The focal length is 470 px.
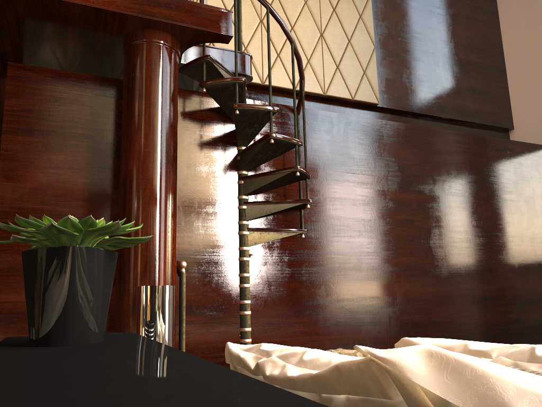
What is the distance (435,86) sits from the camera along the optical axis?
4.86 metres

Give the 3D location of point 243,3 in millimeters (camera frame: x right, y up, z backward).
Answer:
(-239, 1719, -4038)

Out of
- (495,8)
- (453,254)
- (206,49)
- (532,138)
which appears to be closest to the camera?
(206,49)

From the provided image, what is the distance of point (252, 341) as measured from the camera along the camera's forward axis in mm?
2921

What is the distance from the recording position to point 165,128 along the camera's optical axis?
2.56m

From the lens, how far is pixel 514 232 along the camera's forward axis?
407cm

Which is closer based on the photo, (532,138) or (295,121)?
(295,121)

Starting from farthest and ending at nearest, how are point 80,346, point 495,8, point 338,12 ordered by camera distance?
point 495,8 > point 338,12 > point 80,346

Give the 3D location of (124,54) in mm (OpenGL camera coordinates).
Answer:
(-855, 867, -2731)

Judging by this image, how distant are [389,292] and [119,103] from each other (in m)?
2.25

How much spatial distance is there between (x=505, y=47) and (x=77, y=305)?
590 centimetres

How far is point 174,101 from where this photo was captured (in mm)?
2650

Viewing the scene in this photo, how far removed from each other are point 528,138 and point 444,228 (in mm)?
2124

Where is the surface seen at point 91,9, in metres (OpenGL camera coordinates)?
(-0.93, 1.00, -2.43)

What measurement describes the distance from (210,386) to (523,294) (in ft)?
14.1

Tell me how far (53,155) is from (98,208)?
39cm

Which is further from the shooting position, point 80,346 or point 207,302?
point 207,302

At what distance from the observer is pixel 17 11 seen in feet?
7.95

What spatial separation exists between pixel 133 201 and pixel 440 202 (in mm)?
2478

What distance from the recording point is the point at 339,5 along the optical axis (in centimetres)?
448

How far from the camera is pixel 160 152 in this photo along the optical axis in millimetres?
2511

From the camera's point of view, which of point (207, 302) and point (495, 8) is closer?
point (207, 302)

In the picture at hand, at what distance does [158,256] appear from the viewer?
7.89 ft
